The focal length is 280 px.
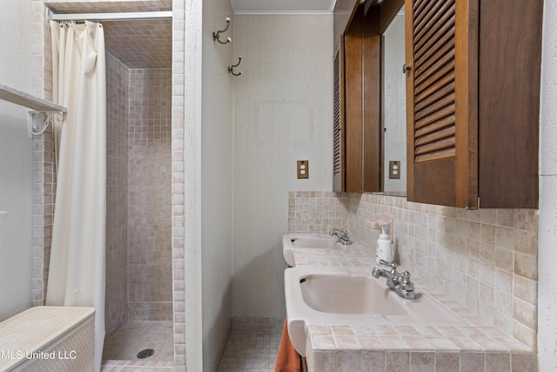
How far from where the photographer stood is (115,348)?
2027 millimetres

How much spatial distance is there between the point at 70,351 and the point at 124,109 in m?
1.85

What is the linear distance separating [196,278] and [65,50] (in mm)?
1509

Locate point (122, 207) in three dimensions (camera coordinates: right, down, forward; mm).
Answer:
(-1347, 188, 2396)

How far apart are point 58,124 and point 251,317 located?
1.94 m

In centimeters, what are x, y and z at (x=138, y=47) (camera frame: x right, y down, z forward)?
(-104, -103, 207)

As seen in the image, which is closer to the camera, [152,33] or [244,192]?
[152,33]

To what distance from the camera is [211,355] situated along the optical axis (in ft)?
5.32

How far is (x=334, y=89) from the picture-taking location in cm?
221

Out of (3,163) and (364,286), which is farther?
(3,163)

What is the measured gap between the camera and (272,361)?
1.86m

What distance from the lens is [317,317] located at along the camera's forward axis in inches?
29.5

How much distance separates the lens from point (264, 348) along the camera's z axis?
79.3 inches

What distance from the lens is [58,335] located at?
1.29 m

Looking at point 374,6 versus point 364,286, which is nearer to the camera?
point 364,286

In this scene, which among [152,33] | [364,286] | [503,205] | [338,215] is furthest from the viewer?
[338,215]

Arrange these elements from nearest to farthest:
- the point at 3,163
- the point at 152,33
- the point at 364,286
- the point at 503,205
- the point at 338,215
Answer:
the point at 503,205, the point at 364,286, the point at 3,163, the point at 152,33, the point at 338,215

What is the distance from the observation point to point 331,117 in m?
2.34

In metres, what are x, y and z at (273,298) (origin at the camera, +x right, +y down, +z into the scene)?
(-0.04, 0.95, 2.35)

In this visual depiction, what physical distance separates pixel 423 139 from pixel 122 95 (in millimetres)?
2462

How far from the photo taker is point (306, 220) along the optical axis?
2.35 meters

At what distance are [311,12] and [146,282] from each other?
273 centimetres

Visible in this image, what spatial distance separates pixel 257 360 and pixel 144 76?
2476mm
